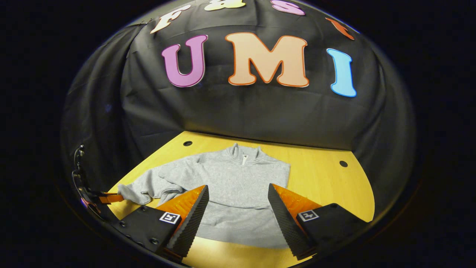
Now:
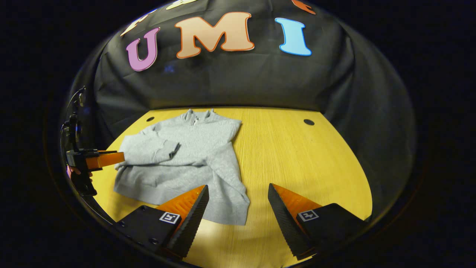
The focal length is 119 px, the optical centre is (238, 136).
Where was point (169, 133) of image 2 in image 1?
[217, 169]
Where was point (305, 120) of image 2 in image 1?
[340, 162]
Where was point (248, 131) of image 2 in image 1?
[296, 174]
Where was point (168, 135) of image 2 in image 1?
[217, 171]
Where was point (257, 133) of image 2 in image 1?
[305, 177]
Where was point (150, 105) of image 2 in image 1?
[185, 126]
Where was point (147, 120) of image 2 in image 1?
[184, 144]
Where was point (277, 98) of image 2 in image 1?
[319, 138]
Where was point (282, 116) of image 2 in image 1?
[322, 157]
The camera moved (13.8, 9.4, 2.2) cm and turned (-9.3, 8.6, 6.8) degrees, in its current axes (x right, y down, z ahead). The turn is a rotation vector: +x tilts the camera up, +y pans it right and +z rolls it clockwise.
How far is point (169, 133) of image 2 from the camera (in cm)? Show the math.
In image 1: (217, 169)
Lens distortion: too large to triangulate
Depth by eye ≈ 39.8 cm
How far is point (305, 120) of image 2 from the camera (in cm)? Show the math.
In image 1: (340, 162)
Lens distortion: too large to triangulate
Depth by eye ≈ 47.1 cm
